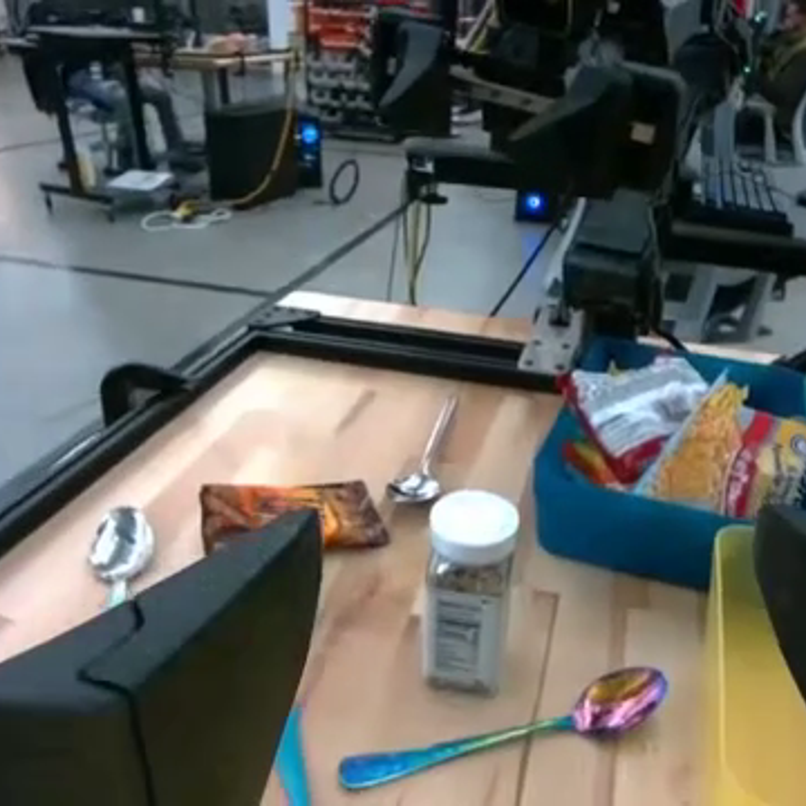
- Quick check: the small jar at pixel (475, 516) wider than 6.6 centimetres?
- no
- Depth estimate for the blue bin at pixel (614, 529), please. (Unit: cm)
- 47 centimetres
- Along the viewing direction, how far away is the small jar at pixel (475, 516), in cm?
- 36 centimetres
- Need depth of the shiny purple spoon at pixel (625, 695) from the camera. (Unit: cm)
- 38 centimetres
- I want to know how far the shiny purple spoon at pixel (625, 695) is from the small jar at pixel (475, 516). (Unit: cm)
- 13 centimetres
